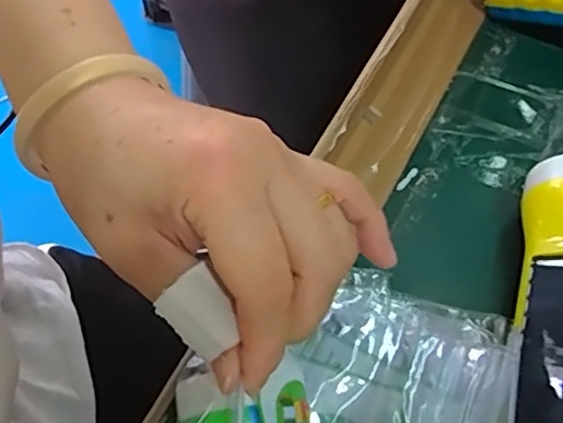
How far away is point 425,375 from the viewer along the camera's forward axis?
0.292 m

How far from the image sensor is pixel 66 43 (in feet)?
0.780

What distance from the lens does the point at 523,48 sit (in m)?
0.420

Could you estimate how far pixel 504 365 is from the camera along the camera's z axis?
0.917ft

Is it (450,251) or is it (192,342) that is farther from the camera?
(450,251)

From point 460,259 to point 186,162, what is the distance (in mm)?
212

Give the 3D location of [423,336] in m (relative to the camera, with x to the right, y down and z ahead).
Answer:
(0.068, 0.060, 0.305)

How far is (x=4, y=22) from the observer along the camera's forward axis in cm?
25.8

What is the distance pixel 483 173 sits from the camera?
37.2 centimetres

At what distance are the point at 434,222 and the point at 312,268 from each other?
18.2 cm

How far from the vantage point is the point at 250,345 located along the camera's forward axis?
0.204 meters

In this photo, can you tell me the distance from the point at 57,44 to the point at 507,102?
27.4 cm

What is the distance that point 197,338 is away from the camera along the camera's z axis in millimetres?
212

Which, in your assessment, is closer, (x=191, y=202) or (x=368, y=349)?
(x=191, y=202)

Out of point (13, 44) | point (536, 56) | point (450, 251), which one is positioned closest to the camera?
point (13, 44)

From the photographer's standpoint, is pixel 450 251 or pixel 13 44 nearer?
pixel 13 44

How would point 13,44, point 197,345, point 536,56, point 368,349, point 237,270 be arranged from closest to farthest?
point 237,270 < point 197,345 < point 13,44 < point 368,349 < point 536,56

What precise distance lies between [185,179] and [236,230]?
2.3cm

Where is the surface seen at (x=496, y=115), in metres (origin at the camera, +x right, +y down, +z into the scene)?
(0.130, -0.058, 0.390)

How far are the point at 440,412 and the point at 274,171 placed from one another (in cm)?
14.6

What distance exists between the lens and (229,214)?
0.635 feet

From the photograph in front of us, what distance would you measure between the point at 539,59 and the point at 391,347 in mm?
226

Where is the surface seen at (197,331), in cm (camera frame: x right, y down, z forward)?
(-2.9, 4.1, 21.0)
